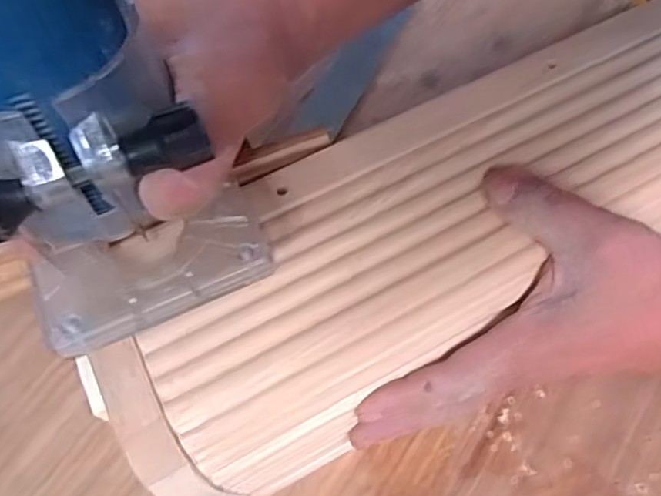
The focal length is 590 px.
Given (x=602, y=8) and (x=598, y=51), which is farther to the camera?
(x=602, y=8)

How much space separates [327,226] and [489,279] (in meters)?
0.081

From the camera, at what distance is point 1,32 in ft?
0.514

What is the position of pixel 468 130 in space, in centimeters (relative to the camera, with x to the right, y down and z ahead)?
(7.2, -6.1, 29.9)

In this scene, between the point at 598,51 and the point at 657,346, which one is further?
the point at 598,51

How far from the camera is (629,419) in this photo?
1.082ft

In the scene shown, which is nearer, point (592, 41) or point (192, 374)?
point (192, 374)

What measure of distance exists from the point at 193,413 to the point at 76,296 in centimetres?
6.6

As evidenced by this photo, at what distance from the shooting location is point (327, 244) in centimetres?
28.3

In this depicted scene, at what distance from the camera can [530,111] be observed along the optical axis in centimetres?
30.0

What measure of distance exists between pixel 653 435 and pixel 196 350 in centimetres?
26.1

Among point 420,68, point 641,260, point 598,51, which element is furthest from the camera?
point 420,68

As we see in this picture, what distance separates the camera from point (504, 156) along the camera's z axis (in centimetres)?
29.0

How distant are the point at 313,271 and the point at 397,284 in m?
0.040

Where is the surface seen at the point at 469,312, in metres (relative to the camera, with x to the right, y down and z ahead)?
(0.066, 0.030, 0.271)

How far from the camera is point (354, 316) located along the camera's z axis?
0.880 feet

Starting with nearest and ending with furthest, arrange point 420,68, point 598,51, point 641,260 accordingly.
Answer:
point 641,260
point 598,51
point 420,68

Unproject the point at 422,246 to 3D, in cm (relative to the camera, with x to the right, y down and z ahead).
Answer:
(4.5, -0.1, 27.7)

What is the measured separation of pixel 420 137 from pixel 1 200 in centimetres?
18.7

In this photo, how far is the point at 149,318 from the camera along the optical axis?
0.243 metres

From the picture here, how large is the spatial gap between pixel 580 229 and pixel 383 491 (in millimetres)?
190

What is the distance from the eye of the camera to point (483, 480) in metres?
0.330

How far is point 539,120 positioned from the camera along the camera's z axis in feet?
0.976
